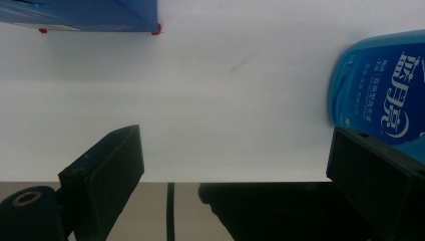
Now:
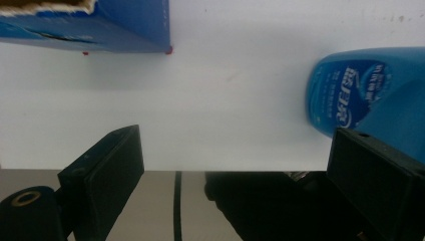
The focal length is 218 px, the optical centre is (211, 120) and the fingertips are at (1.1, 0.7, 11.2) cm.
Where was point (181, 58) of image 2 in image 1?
[173, 40]
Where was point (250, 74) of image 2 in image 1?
[261, 63]
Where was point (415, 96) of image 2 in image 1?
out of view
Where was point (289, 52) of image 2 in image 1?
[311, 35]
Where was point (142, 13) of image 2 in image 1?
out of view
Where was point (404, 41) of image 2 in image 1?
out of view
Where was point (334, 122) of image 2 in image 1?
[376, 127]
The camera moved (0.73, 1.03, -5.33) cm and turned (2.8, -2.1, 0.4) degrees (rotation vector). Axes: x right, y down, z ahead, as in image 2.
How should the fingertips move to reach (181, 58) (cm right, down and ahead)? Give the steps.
In image 1: (173, 40)
Lens distortion: small
Without the rotation = (173, 40) rotated by (-2.8, 2.1, -0.4) degrees = (181, 53)
Shift in y = 53 - 58 = -5 px, too small to triangulate
Estimated depth ≈ 23.8 cm
Right of the camera = (x - centre x) · depth / focal length = (181 - 211) · 23.8 / 218 = -3.3 cm
Down from the camera = (y - centre y) · depth / focal length = (58 - 120) · 23.8 / 218 = -6.8 cm
From the fingertips = (right, down, depth) - fingertips = (-3.3, -6.8, 23.8) - (1.1, 0.7, 11.2) = (-4.4, -7.5, 12.6) cm
Would closing now pinch that exact spot? no
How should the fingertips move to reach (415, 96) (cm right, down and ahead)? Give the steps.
In image 1: out of view, so can't triangulate
Estimated depth ≈ 13.7 cm
Right of the camera ≈ 13.0 cm
Down from the camera ≈ -1.5 cm
From the fingertips = (right, down, depth) - fingertips = (13.0, -1.5, 13.7) - (1.1, 0.7, 11.2) = (11.9, -2.2, 2.5) cm
Would closing now pinch that exact spot? no
